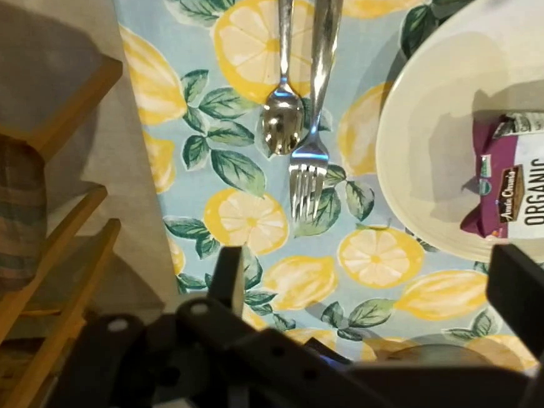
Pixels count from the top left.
<question>distance camera the spot at pixel (96, 56)
No need to be exact.</question>
<answer>1.16 m.</answer>
<question>distance camera the spot at pixel (158, 337)
No need to be exact.</question>
<answer>0.11 m.</answer>
<question>distance camera the plate at pixel (411, 151)
No need to be exact.</question>
<answer>0.32 m.</answer>
<question>distance camera the spot at pixel (170, 223)
No need to be exact.</question>
<answer>0.42 m.</answer>
<question>distance camera the spot at pixel (371, 187)
No need to be exact.</question>
<answer>0.36 m.</answer>
<question>distance camera the spot at pixel (29, 202)
No need to be exact.</question>
<answer>0.86 m.</answer>
<question>Distance of the spot at pixel (465, 39) from the lens? No need to be exact.</question>
<answer>0.27 m.</answer>
